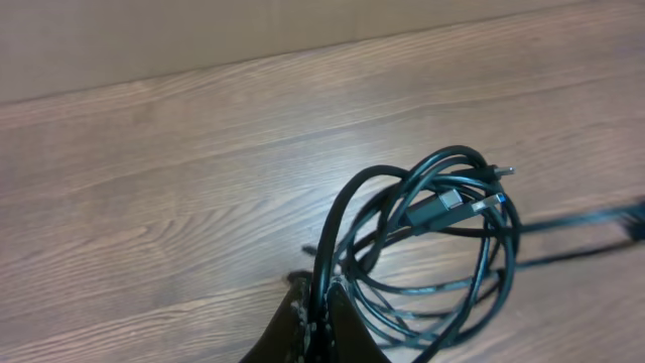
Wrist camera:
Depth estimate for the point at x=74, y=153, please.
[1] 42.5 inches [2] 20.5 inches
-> 2
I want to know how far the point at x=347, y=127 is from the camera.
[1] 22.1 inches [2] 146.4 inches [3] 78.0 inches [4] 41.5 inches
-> 1
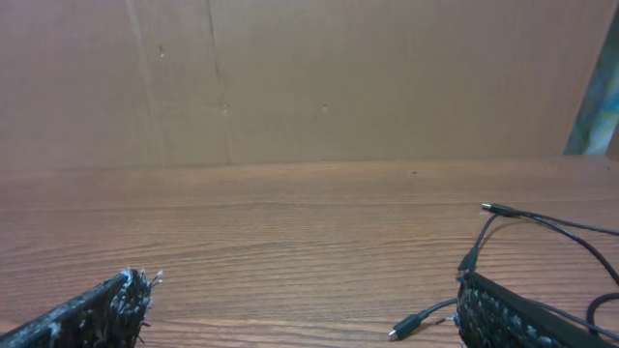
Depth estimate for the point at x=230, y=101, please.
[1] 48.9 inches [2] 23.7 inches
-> 2
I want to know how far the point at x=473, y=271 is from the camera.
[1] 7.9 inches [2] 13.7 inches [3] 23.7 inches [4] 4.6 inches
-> 2
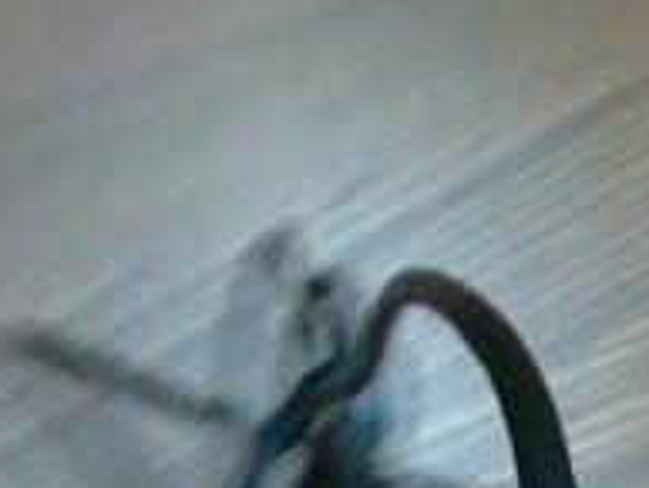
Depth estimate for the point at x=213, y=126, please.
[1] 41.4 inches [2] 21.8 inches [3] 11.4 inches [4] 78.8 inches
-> 2
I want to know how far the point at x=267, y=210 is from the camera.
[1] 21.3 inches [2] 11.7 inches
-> 1
